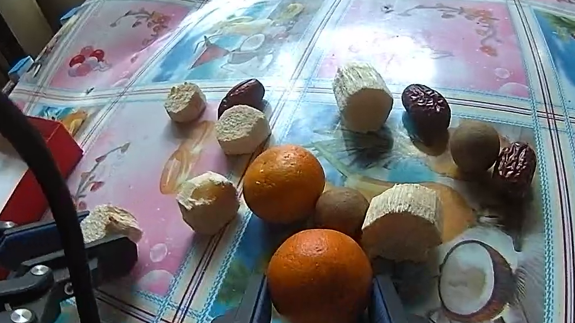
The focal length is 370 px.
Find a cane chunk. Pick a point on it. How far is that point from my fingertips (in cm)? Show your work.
Where the fingertips would meet: at (316, 295), depth ≈ 12.9 cm
Cane chunk: at (402, 220), depth ≈ 12.0 cm
Ahead = object depth − fingertip depth = 12.0 − 12.9 = -0.9 cm
Right of the fingertips ≈ 2.9 cm
Down from the fingertips ≈ -2.8 cm
Straight-line distance = √(ahead² + right² + down²) = √((-0.9)² + 2.9² + (-2.8)²) = 4.1 cm
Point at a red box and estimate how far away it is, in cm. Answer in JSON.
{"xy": [59, 135], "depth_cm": 19.8}
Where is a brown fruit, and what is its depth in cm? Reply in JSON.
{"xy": [341, 209], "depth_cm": 13.3}
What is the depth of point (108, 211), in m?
0.145
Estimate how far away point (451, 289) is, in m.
0.125
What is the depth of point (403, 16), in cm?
24.0
